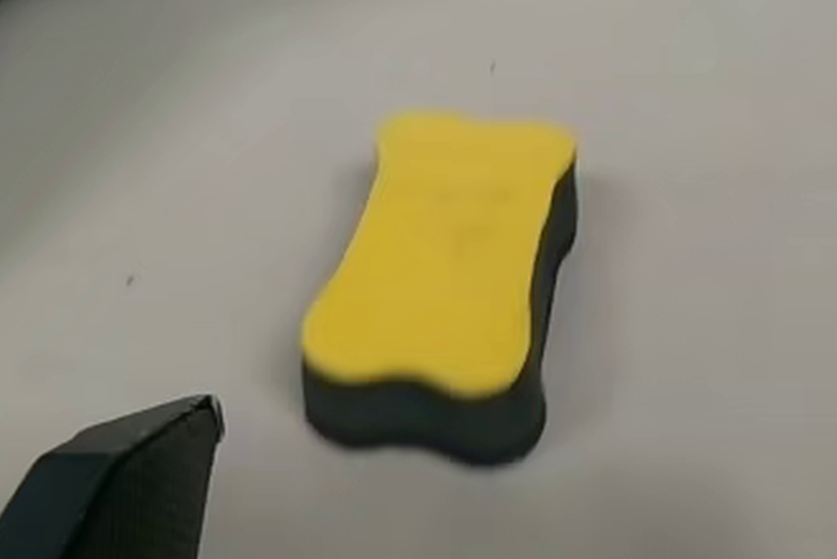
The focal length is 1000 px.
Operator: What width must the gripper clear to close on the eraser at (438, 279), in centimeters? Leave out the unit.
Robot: 3.3
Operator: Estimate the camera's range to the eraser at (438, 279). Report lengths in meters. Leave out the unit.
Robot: 0.152
